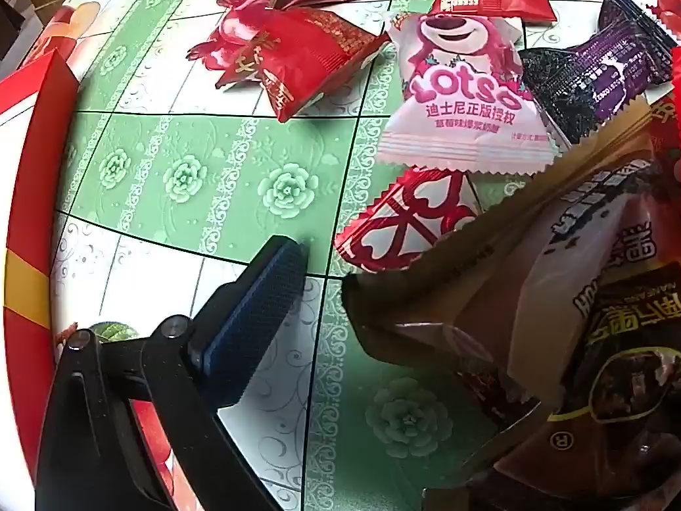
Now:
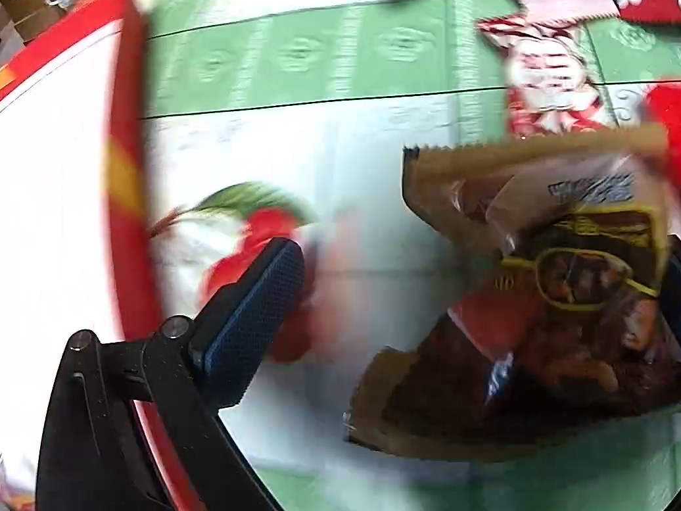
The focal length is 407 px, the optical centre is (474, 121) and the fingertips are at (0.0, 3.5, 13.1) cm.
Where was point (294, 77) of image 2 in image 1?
[174, 209]
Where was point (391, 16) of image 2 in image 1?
[284, 142]
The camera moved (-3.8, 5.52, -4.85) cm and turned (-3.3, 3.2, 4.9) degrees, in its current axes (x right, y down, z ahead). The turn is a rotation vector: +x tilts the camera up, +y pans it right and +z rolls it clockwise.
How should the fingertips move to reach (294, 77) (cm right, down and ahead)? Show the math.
Match in image 1: (174, 209)
Lens distortion: too large to triangulate
Depth by eye: about 16.3 cm
Right of the camera: about -7.8 cm
Down from the camera: about -1.9 cm
From the fingertips = (right, down, depth) - fingertips = (-7.8, -1.9, 16.3) - (0.0, 3.5, 13.1) = (-7.8, -5.4, 3.2) cm
Is that point where the fingertips would close? no
